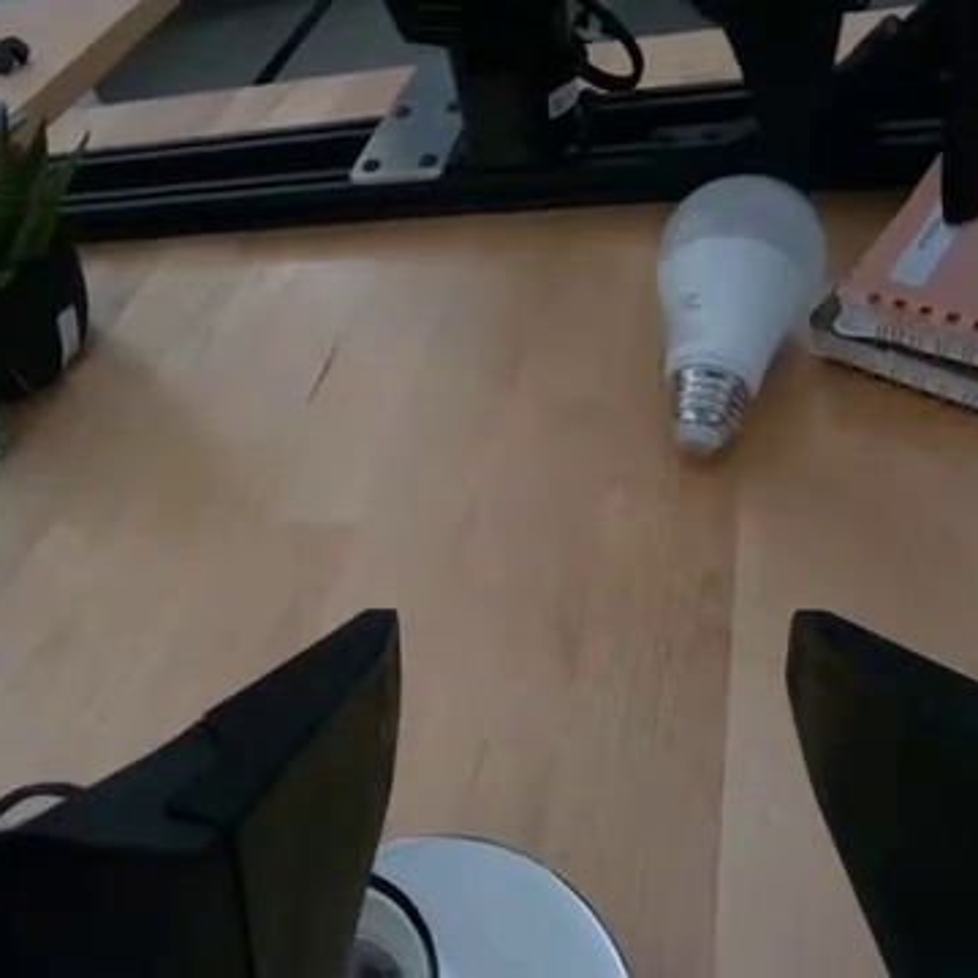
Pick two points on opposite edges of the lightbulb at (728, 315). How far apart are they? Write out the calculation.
Actual span ≈ 5.0 cm
Edge pixels: (666, 315), (805, 315)
Span in pixels = 805 − 666 = 139 px
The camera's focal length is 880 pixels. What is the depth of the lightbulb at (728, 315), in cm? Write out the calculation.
Depth = focal length × actual span / span in pixels = 880 × 5.0 / 139 = 31.7 cm
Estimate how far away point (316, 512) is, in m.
0.313
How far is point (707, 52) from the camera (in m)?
0.468
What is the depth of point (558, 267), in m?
0.386
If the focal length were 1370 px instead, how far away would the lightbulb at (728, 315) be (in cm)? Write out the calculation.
Depth = focal length × actual span / span in pixels = 1370 × 5.0 / 139 = 49.3 cm
